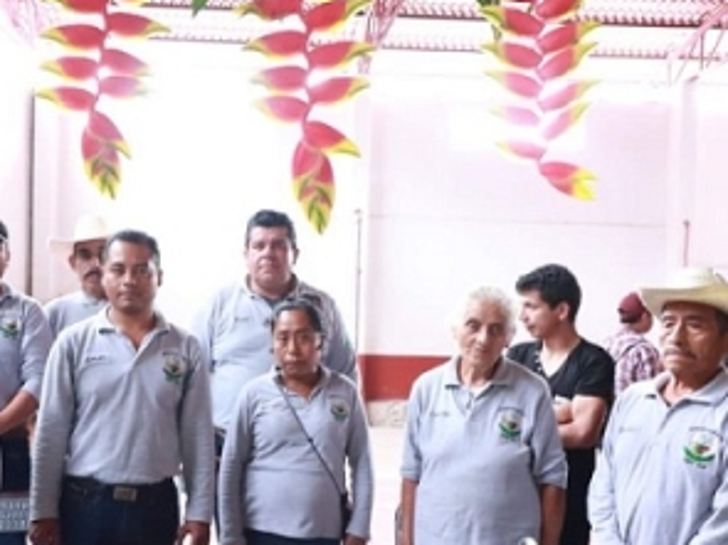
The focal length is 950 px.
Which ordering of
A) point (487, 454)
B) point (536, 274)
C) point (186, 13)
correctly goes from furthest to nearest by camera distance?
1. point (186, 13)
2. point (536, 274)
3. point (487, 454)

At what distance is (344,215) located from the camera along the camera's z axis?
10.9 metres

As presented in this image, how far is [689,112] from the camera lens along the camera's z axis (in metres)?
11.2

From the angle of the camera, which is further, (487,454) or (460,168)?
(460,168)

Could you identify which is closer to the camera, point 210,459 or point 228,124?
point 210,459

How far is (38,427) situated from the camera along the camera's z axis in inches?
116

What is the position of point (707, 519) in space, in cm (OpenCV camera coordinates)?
(85, 62, 238)

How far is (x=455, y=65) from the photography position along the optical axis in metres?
11.1

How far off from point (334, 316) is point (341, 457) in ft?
2.64

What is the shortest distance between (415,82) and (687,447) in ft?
29.9

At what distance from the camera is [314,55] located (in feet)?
4.80

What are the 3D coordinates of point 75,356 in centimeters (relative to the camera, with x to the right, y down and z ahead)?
(-93, 27, 298)

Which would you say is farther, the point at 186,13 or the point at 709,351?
the point at 186,13

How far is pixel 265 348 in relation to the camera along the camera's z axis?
366 centimetres

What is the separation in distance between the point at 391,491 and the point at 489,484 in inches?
178

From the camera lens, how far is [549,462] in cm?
278

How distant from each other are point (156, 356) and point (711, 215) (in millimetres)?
9560

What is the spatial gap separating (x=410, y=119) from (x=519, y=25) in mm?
9013

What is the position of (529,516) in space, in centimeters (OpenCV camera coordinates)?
(48, 71, 275)

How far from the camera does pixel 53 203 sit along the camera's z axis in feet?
35.0

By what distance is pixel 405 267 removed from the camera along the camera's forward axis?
11087 mm

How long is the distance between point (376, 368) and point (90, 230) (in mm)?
7216

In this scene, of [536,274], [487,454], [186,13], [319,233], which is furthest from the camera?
[186,13]
